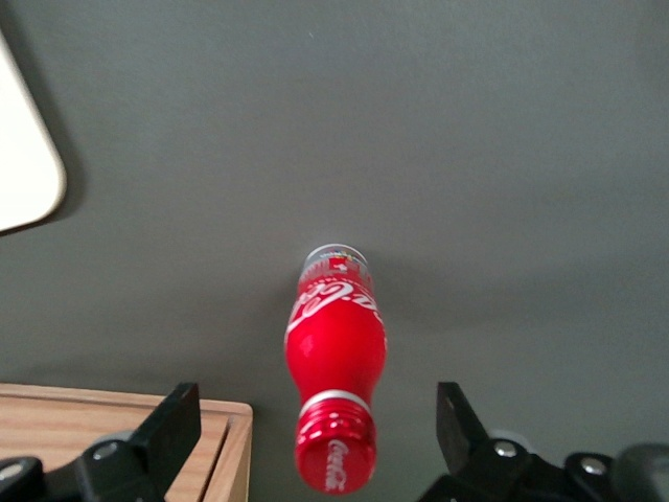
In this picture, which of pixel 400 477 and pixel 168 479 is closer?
pixel 168 479

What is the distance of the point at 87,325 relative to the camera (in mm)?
311

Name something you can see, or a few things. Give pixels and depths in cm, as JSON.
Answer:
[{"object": "bottle", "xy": [335, 366], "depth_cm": 16.0}]

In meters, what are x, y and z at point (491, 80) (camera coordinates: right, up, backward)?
(0.104, 0.117, -0.272)

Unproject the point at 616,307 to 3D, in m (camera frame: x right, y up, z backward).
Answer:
(0.223, -0.045, -0.321)

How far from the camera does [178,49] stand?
0.264 m

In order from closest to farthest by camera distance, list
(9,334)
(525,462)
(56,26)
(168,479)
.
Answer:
(525,462), (168,479), (56,26), (9,334)

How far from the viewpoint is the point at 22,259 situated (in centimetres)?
29.5

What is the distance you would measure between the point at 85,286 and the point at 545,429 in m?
0.396

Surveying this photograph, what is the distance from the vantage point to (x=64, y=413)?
11.33 inches

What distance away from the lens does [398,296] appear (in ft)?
1.027

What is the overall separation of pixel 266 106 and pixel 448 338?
0.735 ft

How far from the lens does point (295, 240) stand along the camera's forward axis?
299mm

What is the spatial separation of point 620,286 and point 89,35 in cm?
42.4

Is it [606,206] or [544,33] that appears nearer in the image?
[544,33]

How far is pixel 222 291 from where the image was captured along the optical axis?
0.309 metres

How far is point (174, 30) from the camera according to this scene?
261mm

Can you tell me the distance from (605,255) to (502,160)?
4.50 inches
